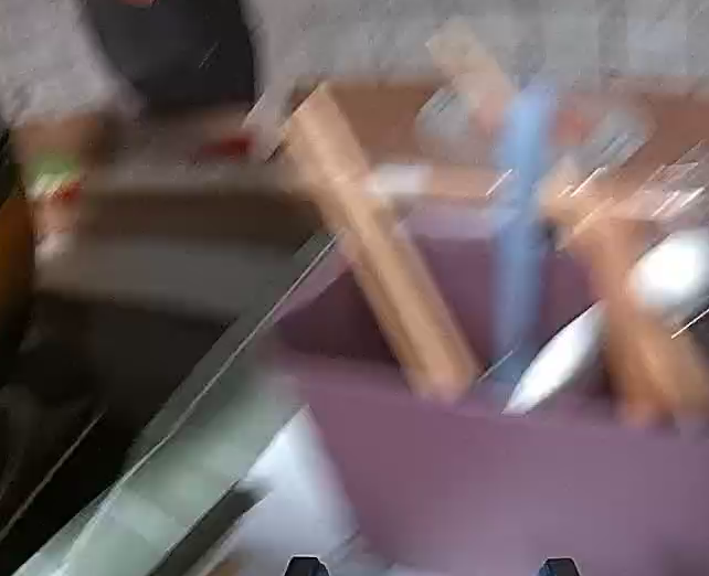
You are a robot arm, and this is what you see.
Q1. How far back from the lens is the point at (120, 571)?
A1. 272 millimeters

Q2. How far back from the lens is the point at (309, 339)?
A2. 226 millimeters

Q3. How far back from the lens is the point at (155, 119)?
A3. 476 millimeters

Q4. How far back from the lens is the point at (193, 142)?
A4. 472 millimeters

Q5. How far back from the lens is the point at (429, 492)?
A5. 202 millimeters

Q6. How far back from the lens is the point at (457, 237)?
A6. 240 millimeters

